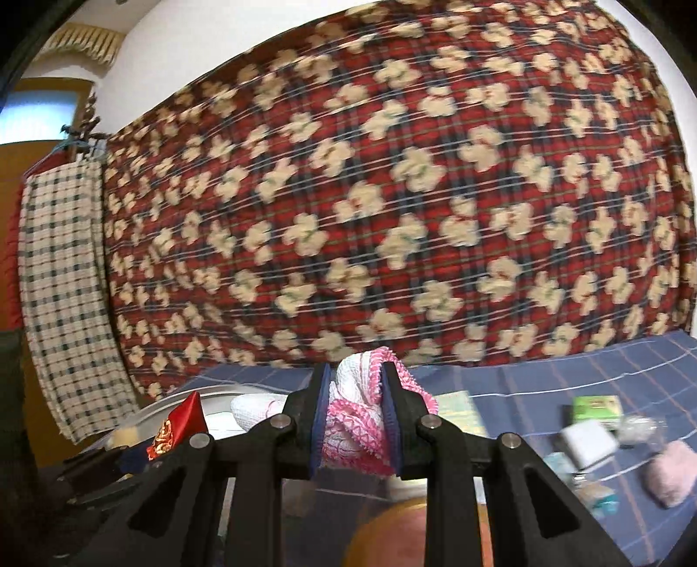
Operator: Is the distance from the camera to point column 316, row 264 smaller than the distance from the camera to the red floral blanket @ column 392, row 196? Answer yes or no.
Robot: No
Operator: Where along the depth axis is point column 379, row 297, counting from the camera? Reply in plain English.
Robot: It's 43.3 centimetres away.
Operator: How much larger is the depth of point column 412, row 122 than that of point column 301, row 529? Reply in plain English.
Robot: 17.2 centimetres farther.
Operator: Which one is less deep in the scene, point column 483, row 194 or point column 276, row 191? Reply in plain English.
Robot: Point column 483, row 194 is nearer.
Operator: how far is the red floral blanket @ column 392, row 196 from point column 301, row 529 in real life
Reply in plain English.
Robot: About 43.2 centimetres, straight-line.
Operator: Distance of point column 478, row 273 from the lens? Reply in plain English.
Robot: Close to 38.6 centimetres.
